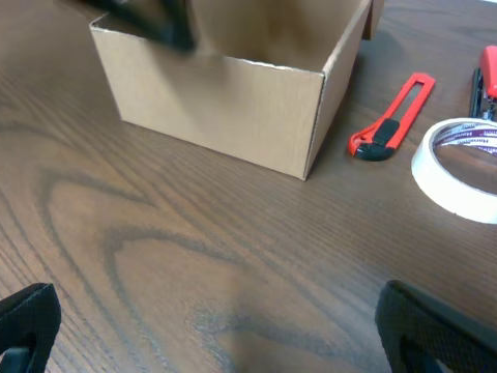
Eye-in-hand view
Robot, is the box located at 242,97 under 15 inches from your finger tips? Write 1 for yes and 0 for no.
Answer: 1
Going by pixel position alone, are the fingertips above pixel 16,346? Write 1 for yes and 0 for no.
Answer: 1.
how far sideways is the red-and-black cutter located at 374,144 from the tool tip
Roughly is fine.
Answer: Should be 5 inches right.
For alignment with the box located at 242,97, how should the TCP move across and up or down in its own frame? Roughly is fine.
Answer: It's 1 inch right and 1 inch up in the gripper's frame.
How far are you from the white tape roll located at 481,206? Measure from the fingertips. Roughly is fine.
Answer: The gap is 9 inches.
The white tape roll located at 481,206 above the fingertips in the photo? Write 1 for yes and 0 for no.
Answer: 1.
